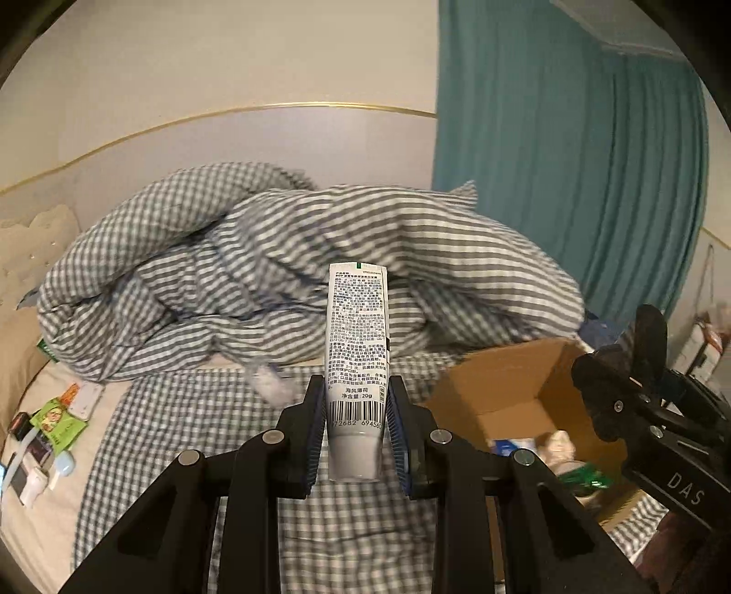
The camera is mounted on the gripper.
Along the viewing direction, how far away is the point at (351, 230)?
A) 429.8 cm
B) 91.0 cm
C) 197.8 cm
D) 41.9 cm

D

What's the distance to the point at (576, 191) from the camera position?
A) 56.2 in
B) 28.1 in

A

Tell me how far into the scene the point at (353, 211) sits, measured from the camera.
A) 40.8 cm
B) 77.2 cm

A

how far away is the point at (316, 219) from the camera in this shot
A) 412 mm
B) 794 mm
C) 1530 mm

A

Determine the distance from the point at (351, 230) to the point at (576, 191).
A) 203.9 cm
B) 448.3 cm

A

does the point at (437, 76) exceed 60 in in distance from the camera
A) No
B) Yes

A

